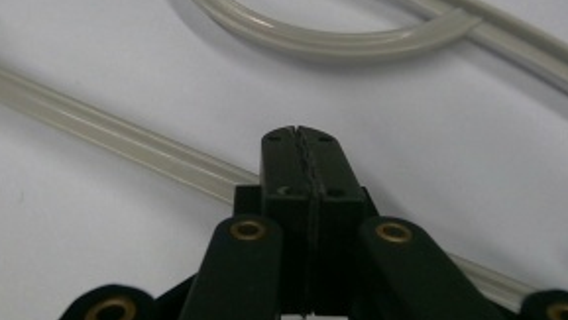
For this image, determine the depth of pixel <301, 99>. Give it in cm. 14.4
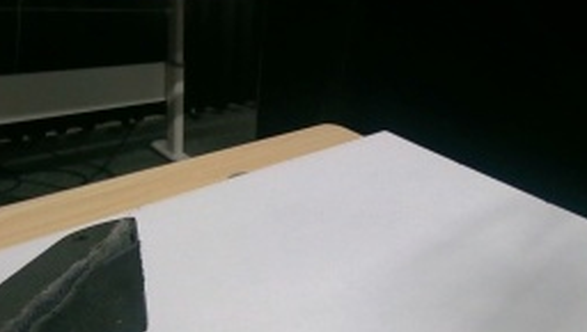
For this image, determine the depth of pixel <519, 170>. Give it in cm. 121.8
